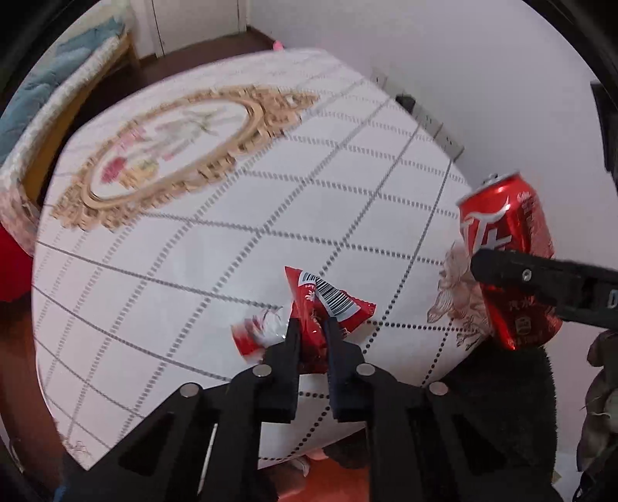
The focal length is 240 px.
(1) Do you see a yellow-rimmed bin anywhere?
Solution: no
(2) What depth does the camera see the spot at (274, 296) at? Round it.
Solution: 16 centimetres
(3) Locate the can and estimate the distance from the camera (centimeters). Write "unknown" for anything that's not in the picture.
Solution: (510, 247), 9 centimetres
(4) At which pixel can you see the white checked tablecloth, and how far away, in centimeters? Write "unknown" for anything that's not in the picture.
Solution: (216, 239), 17 centimetres
